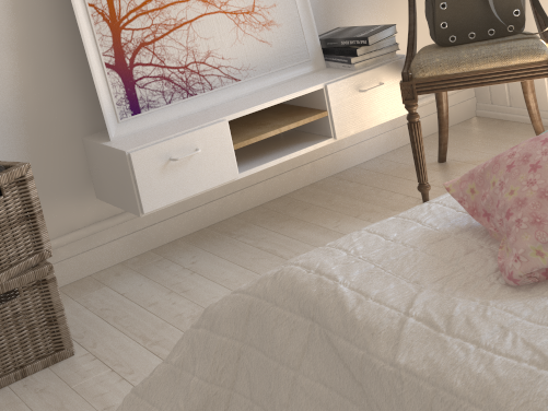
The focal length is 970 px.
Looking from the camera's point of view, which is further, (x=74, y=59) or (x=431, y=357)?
(x=74, y=59)

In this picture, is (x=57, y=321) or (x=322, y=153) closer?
(x=57, y=321)

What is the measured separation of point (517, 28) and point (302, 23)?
2.42 ft

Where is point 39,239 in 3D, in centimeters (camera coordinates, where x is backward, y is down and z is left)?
(-261, 9, 62)

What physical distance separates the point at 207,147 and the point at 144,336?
62 centimetres

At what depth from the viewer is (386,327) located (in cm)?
140

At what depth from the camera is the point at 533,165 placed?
1.51 m

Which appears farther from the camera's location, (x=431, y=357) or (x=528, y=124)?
(x=528, y=124)

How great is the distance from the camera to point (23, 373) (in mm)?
2605

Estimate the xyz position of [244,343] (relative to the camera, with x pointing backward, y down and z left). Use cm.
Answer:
(-167, 23, 5)

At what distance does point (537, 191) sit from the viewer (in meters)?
1.46

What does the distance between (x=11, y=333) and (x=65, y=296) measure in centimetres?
28

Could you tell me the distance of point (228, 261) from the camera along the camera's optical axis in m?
3.09

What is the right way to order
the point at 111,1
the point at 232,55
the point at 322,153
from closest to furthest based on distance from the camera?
the point at 111,1 → the point at 232,55 → the point at 322,153

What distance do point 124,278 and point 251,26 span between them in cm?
93

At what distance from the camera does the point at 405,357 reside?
1.33 meters

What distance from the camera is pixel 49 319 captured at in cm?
263

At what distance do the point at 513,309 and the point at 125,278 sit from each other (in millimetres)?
1962

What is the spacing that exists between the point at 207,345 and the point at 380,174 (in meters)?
1.96

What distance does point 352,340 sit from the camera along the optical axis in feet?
4.70

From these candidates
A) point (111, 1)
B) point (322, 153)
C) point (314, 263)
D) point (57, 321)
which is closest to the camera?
point (314, 263)

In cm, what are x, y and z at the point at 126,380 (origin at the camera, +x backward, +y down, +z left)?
(-249, 43, 37)

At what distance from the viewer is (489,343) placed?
127 cm
